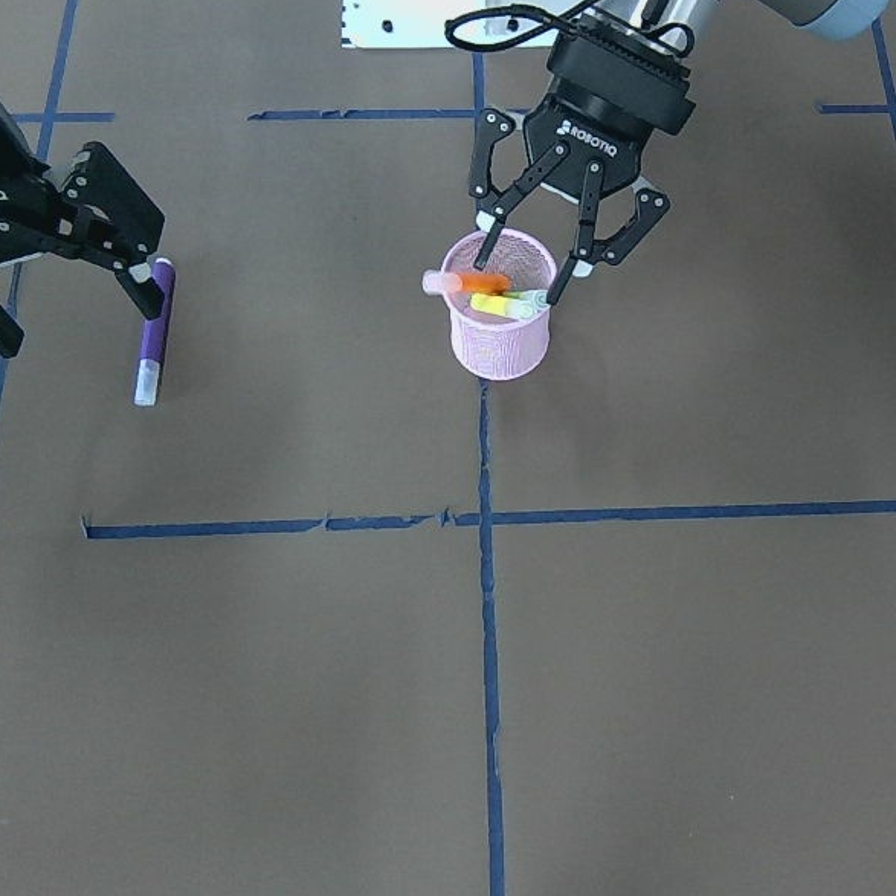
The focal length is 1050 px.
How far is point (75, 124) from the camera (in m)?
0.97
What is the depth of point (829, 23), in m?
0.72
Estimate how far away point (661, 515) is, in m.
0.84
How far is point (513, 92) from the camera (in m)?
1.01
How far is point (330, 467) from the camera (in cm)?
84.7
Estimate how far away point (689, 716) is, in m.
0.78
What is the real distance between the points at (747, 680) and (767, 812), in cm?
9.3
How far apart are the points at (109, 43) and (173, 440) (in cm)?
42.4
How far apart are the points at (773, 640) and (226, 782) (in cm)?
41.4
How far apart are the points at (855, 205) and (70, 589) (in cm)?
74.1
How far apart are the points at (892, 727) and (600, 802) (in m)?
0.22
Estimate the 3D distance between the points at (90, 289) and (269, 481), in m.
0.24
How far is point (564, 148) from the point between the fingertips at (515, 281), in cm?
10.0
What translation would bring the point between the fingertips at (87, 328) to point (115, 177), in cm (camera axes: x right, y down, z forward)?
4.4, -7.5, -6.6
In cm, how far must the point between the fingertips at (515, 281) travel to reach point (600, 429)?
19.3
